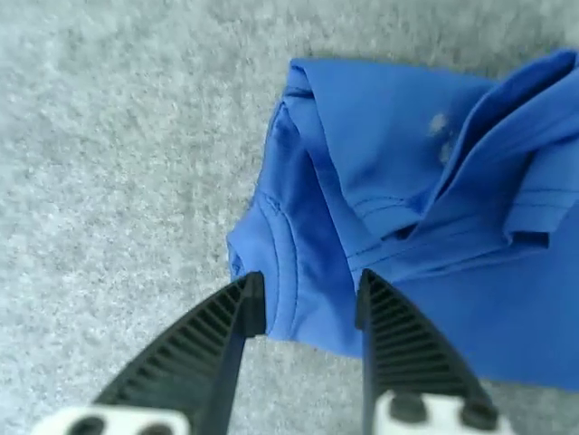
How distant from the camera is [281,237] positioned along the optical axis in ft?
0.553

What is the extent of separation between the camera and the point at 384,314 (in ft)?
0.357

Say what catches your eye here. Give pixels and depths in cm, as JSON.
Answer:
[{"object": "blue shirt", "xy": [407, 208], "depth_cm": 16.9}]

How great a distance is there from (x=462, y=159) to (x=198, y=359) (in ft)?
0.420

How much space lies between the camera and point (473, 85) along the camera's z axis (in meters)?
0.167

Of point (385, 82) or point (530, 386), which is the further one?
point (530, 386)

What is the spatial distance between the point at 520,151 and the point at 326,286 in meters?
0.095

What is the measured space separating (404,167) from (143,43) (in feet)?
0.419

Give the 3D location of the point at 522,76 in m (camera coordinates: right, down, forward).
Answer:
(0.086, -0.052, 0.150)

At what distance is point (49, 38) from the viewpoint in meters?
0.186

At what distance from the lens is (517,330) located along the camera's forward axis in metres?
0.187

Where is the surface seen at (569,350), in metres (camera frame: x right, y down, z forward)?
(0.129, 0.060, 0.188)

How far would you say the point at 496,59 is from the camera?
0.180 metres

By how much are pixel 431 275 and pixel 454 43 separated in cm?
10.2

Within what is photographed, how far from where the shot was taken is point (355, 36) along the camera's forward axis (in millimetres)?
181

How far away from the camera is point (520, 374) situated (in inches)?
7.44
